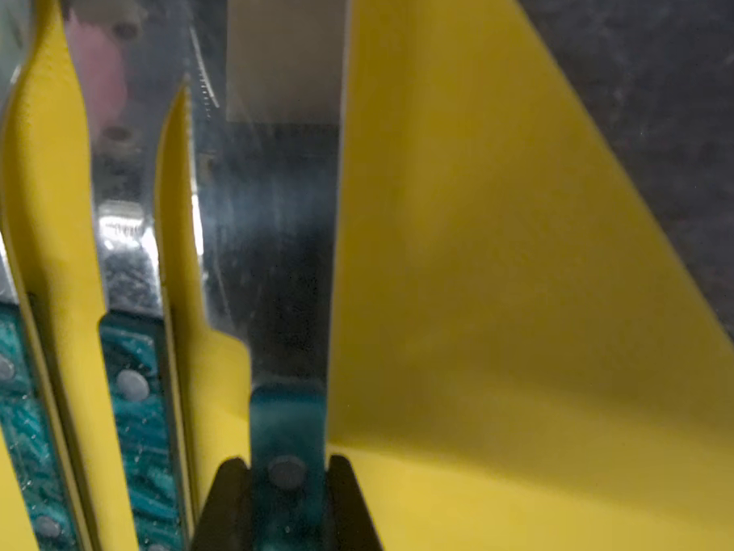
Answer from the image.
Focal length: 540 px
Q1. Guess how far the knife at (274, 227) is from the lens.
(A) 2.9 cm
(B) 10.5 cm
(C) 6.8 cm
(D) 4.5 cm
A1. C

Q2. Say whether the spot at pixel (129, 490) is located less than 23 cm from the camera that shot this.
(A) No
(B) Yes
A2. B

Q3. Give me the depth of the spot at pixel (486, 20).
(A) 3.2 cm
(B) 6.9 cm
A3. B

